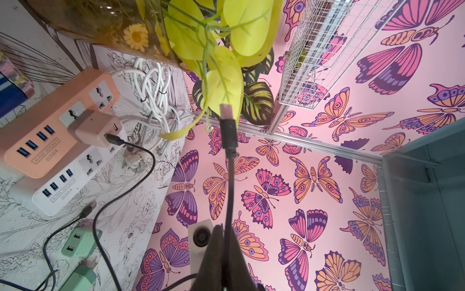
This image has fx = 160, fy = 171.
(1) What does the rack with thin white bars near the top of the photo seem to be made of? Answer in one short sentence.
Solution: It seems to be made of white-coated metal wire.
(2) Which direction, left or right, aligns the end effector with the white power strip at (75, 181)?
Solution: Left
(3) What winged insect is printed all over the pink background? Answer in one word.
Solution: Butterfly
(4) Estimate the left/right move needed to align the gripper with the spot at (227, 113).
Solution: Right 0.1 cm
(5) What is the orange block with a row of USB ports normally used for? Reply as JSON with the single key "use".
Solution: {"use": "supplying power to several devices at once"}
